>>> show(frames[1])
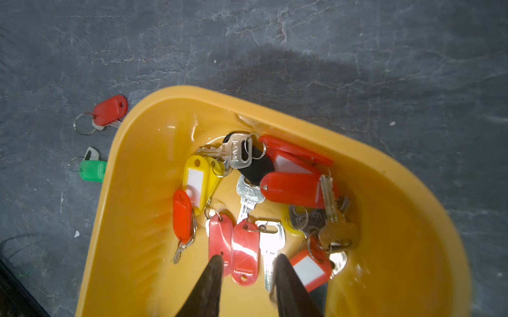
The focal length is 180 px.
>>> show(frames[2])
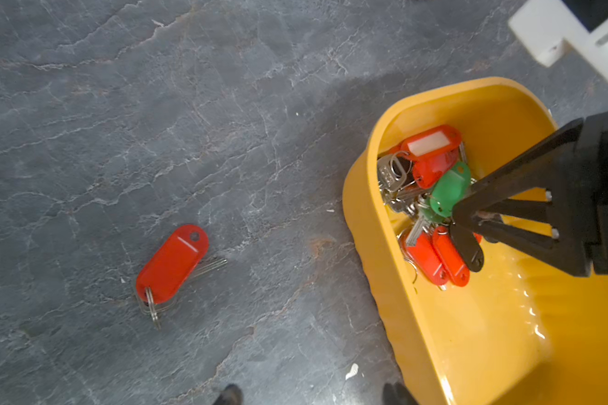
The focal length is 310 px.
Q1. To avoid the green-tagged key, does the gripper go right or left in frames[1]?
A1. Right

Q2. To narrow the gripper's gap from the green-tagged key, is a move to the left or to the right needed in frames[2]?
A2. Right

